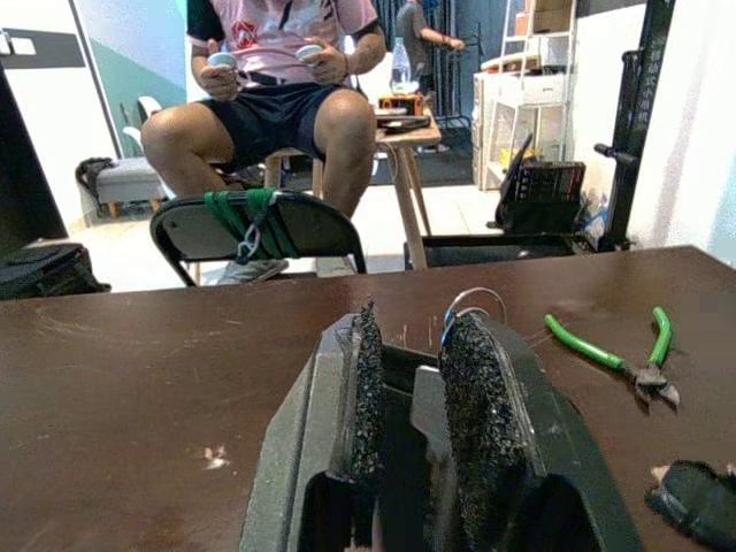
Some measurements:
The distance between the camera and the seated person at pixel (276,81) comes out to 1108mm.
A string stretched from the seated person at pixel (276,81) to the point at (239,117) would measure 131mm.
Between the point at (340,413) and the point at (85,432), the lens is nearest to the point at (340,413).
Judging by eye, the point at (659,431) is 275mm from the camera.
